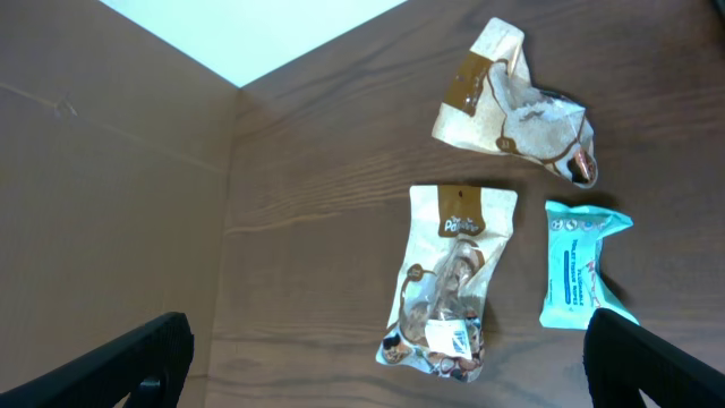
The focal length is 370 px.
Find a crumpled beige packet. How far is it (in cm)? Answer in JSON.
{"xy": [515, 108], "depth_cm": 40.1}
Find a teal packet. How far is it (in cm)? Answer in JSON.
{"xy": [578, 266], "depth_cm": 33.5}
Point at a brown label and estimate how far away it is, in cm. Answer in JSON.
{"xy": [461, 206], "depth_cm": 44.2}
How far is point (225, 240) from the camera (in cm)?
71.3
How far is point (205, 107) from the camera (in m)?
0.743
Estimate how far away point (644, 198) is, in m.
0.361
